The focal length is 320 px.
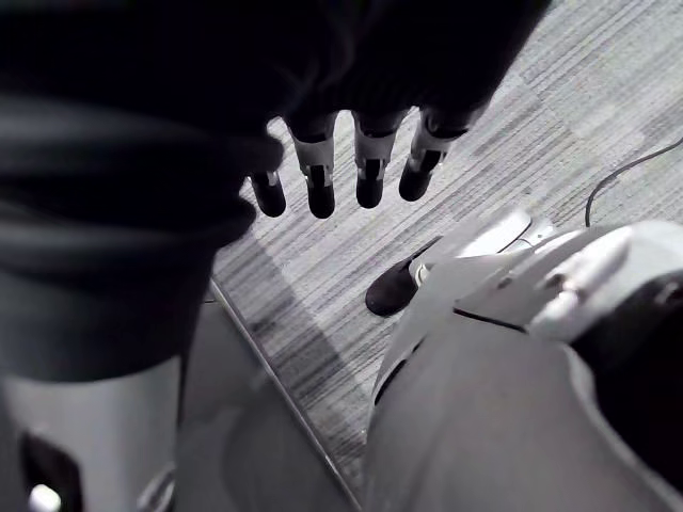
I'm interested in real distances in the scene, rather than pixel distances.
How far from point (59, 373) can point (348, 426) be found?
0.631 m

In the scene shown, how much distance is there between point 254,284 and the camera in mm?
675

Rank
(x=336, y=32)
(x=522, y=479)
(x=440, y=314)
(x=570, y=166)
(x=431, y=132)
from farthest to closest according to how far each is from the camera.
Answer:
(x=570, y=166) → (x=440, y=314) → (x=431, y=132) → (x=522, y=479) → (x=336, y=32)

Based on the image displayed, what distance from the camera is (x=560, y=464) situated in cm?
7.2

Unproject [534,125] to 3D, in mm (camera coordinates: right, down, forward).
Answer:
(360, -254, 578)

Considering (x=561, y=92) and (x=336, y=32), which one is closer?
(x=336, y=32)

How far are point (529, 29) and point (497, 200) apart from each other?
22.98 inches

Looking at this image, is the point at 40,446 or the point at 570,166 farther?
the point at 570,166

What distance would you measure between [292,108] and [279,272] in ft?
2.004

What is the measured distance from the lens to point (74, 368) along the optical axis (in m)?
0.061

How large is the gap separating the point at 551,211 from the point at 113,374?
671 millimetres

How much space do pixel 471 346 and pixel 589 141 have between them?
637mm

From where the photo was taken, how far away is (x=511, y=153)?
58.4 centimetres

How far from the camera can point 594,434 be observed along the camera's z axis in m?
0.072

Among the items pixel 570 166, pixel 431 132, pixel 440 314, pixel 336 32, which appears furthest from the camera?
pixel 570 166

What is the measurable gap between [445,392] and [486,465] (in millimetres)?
32

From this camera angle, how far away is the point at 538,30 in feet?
1.910

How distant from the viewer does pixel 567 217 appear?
0.563 meters

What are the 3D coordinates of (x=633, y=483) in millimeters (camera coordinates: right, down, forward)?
(58, 42, 61)

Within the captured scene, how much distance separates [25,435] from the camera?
0.065 meters

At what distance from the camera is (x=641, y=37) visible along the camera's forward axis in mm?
549

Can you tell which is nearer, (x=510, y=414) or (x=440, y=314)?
(x=510, y=414)

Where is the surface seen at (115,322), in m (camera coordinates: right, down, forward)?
(-0.039, 0.010, 0.059)
